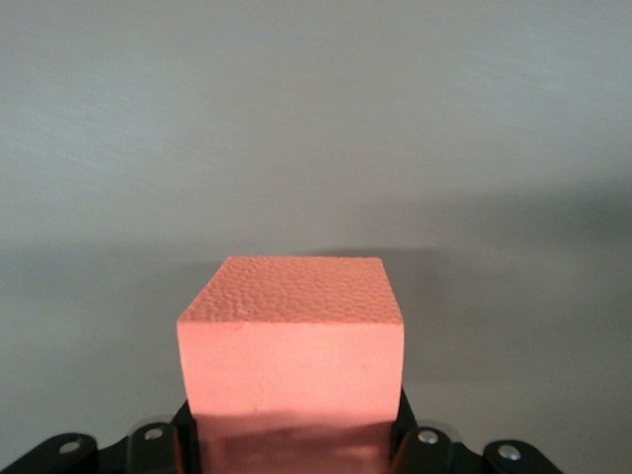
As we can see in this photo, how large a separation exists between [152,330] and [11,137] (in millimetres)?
118

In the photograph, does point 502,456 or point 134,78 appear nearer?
point 502,456

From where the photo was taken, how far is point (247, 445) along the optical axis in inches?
4.81

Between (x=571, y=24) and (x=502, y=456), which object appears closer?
(x=502, y=456)

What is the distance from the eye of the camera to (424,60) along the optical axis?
0.649 ft

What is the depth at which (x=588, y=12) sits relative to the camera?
0.190 metres

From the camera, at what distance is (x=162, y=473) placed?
90mm

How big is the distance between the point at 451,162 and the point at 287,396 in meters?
0.138

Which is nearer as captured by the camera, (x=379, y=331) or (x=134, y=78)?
(x=379, y=331)

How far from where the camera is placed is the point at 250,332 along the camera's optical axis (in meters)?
0.112

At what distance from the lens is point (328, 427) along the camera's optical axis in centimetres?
12.0

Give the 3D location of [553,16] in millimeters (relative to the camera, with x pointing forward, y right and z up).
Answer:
(191, 107, 100)

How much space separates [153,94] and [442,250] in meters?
0.158

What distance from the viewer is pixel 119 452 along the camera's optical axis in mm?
114

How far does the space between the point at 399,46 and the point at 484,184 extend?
0.250ft

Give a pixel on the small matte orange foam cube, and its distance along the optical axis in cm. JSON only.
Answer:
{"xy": [290, 336], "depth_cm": 11.2}

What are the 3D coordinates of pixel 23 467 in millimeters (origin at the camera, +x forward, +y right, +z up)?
(99, -67, -53)

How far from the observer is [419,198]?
0.208 m
